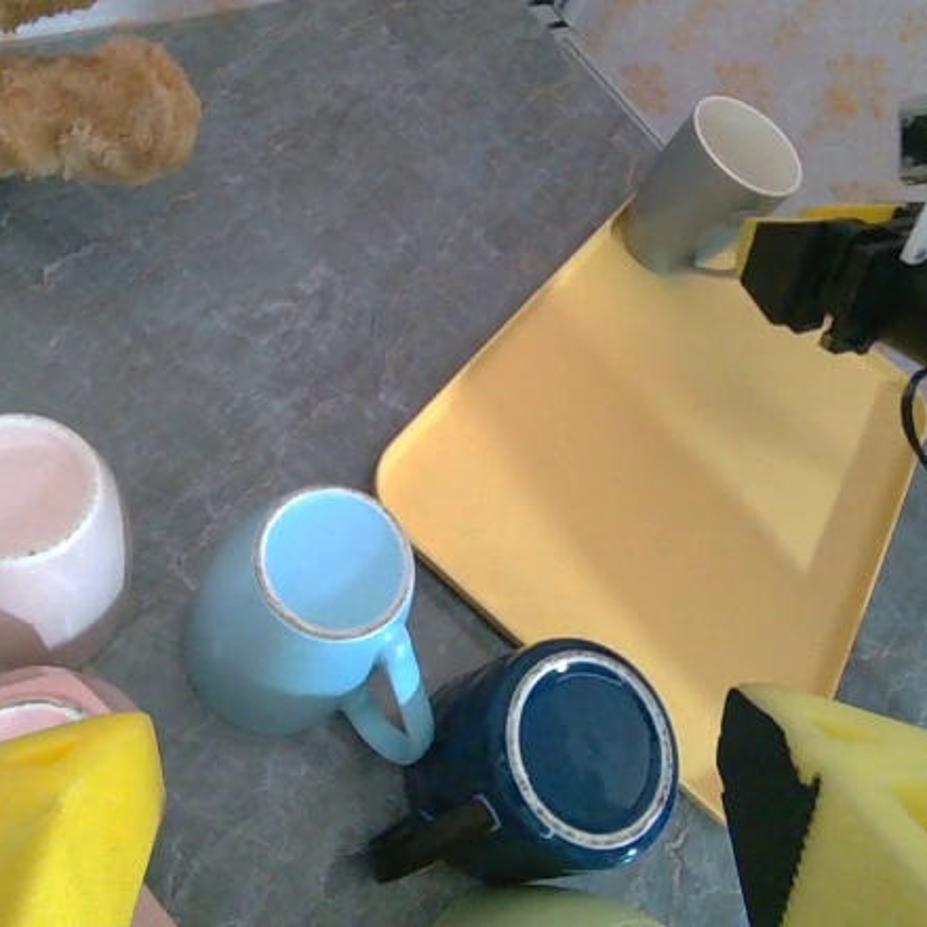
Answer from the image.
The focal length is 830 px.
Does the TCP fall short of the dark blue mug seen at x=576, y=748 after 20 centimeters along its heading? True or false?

false

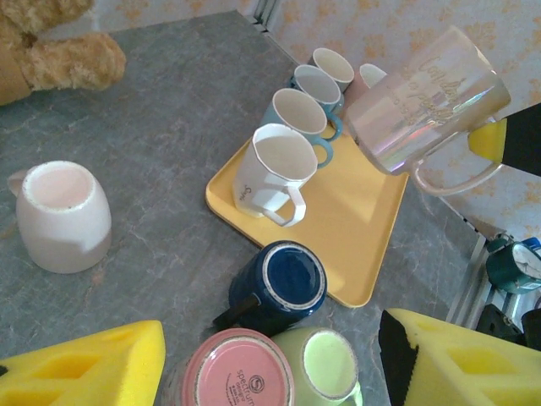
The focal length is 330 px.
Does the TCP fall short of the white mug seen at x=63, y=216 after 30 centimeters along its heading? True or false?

false

